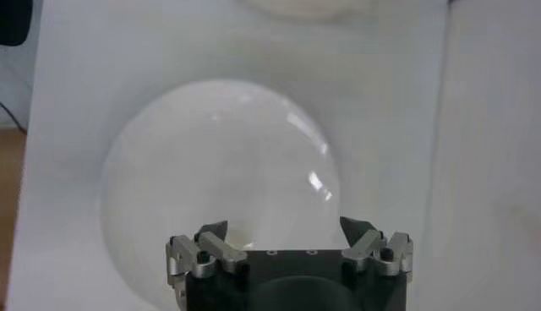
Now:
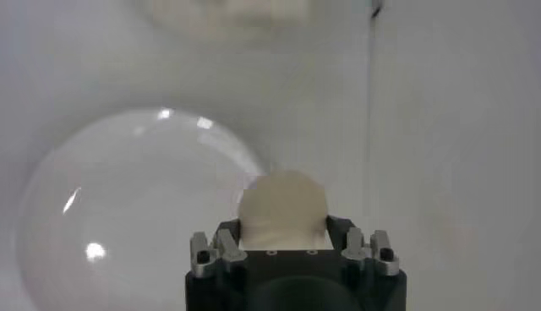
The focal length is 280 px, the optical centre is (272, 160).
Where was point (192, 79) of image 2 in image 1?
[265, 56]
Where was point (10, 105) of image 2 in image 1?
[100, 71]
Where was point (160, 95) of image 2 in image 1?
[234, 71]
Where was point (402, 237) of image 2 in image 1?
[473, 234]
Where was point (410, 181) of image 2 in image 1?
[486, 175]
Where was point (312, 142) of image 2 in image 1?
[378, 129]
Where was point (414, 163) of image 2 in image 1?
[493, 156]
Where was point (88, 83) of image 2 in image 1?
[168, 54]
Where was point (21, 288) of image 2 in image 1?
[100, 247]
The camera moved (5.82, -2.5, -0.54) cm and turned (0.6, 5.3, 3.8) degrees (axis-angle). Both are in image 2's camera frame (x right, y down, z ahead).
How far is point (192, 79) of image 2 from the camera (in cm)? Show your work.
Match in image 1: (265, 56)
Lens distortion: small
Corrected for the turn = (265, 56) rotated by (-0.6, -5.3, -3.8) degrees = (232, 60)
Disparity in x = 232 - 192 = 40 px
Pixels from centre = 232 - 272 = -40 px
Depth = (focal length * move right - pixels from centre * move ahead) / disparity = (280 * 5.82 - (-40) * (-0.54)) / 40 = (1629.6 - 21.6) / 40 = 1608 / 40 = 40.2 cm
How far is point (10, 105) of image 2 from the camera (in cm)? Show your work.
Match in image 1: (100, 71)
Lens distortion: small
Corrected for the turn = (100, 71) rotated by (-0.6, -5.3, -3.8) degrees = (57, 82)
Disparity in x = 57 - 10 = 47 px
Pixels from centre = 57 - 272 = -215 px
Depth = (focal length * move right - pixels from centre * move ahead) / disparity = (280 * 5.82 - (-215) * (-0.54)) / 47 = (1629.6 - 116.1) / 47 = 1513.5 / 47 = 32.2 cm
